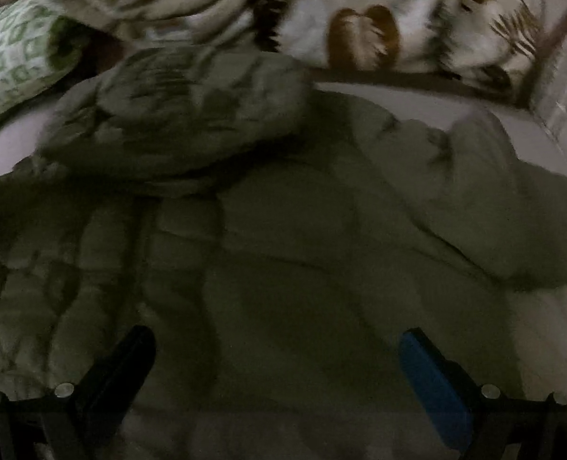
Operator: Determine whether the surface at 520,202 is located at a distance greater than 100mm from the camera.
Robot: Yep.
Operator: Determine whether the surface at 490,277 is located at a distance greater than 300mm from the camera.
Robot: Nope.
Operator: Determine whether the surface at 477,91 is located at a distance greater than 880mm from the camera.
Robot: Nope.
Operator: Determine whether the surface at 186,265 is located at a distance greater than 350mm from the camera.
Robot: Nope.
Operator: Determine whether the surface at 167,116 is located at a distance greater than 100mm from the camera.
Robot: Yep.
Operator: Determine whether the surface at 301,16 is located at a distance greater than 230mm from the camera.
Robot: Yep.
